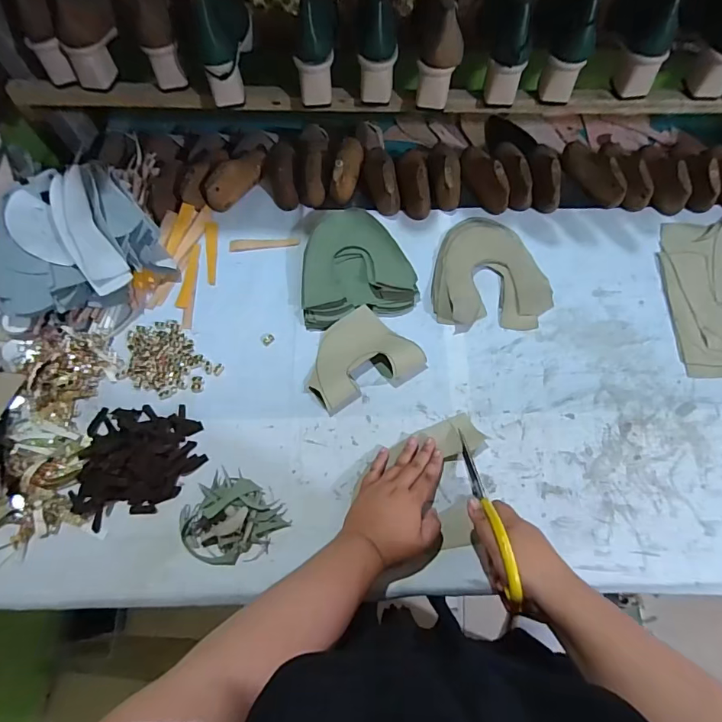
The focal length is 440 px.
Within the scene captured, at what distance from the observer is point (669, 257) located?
2.279 feet

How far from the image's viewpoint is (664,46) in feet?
2.016

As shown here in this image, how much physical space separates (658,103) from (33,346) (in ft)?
3.369

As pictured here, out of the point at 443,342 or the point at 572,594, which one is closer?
the point at 572,594

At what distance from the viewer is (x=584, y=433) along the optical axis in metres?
0.598

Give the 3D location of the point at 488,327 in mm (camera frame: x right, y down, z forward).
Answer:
(191, -51, 663)

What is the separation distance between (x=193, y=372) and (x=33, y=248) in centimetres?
28.3

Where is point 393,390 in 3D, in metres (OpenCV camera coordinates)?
(0.046, 0.041, 0.626)

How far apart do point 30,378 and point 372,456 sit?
1.654 ft

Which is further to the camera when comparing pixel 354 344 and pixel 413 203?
pixel 413 203

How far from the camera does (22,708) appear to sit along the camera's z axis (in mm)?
1127

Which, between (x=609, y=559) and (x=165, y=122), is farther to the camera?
(x=165, y=122)

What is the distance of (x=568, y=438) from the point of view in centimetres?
59.6

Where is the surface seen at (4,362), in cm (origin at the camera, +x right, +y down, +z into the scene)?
(-51.9, 0.2, 64.6)

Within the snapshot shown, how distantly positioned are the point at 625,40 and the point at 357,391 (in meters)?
0.638

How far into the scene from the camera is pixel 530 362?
2.096ft

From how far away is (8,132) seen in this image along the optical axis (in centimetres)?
96.3

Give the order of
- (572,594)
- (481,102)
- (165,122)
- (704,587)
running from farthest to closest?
(165,122) → (481,102) → (704,587) → (572,594)

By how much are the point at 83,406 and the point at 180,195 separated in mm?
360

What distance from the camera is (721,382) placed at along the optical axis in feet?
2.027

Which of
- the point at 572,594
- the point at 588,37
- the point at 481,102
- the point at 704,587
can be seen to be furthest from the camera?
the point at 481,102

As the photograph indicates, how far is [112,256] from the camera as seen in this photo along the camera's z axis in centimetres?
63.0

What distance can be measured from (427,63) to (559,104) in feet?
0.736
